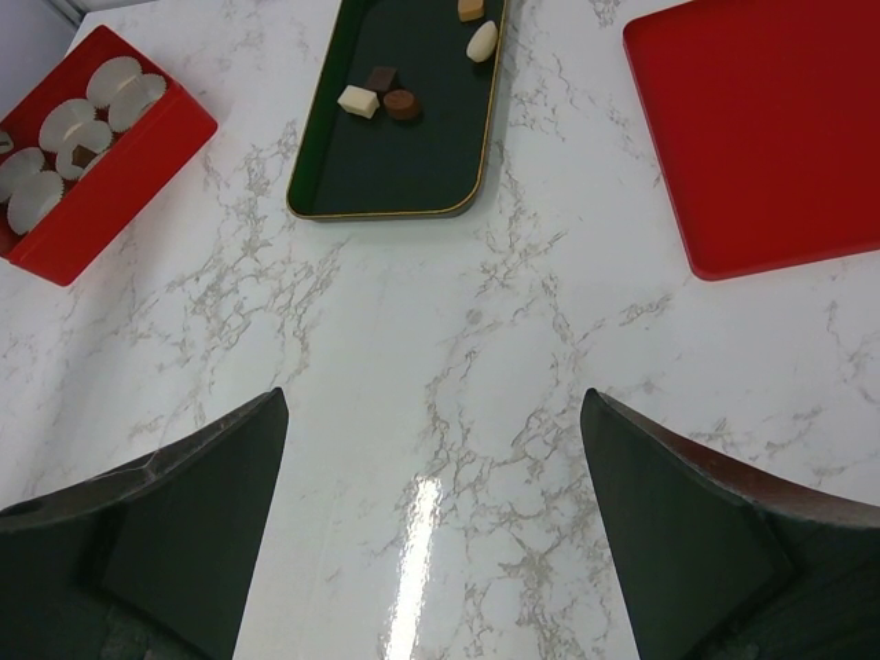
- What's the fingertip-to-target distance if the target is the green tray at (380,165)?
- 386 mm.
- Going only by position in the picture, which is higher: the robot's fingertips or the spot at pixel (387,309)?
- The spot at pixel (387,309).
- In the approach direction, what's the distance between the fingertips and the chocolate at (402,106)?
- 389 mm.
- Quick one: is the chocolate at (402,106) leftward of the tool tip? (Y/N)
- Y.
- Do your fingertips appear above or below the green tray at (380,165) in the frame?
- Below.
